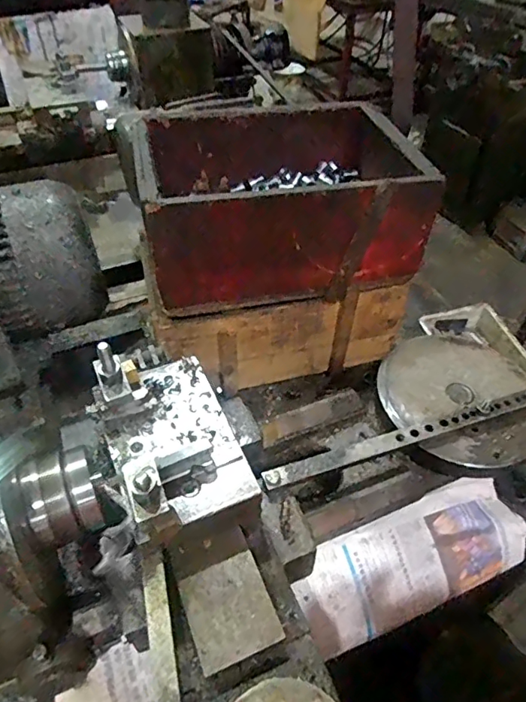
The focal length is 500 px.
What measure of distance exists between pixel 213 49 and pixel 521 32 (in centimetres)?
127.8

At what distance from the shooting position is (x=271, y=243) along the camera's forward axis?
589 millimetres

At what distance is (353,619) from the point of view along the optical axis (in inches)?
21.35

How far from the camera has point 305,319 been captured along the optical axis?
0.685 metres

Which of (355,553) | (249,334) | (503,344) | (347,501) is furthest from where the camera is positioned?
(503,344)

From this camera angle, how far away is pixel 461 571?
0.587 meters

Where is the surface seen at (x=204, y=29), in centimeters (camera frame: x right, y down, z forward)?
(-13.1, -72.1, 112.7)

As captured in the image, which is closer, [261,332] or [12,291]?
[12,291]

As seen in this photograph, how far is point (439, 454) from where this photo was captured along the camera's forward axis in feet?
1.749

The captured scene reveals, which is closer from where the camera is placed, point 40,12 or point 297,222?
point 297,222

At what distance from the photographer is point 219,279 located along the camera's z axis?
60.6 centimetres

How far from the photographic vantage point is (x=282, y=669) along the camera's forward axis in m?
0.395

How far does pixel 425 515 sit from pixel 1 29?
8.740ft

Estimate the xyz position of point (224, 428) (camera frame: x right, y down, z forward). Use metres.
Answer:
(-0.037, 0.075, 0.486)

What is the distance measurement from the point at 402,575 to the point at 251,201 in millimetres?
451

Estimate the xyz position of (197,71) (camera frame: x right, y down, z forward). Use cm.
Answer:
(-15.1, -64.2, 115.1)

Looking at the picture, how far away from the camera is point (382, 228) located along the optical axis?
61.2cm

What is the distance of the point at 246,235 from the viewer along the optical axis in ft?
1.880

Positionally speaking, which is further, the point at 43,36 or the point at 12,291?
the point at 43,36

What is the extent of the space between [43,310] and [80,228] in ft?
0.366

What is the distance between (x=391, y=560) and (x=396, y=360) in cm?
23.2

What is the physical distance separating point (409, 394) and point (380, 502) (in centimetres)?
13.5

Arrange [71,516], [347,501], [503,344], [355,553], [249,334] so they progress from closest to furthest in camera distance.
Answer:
[71,516] → [347,501] → [355,553] → [249,334] → [503,344]
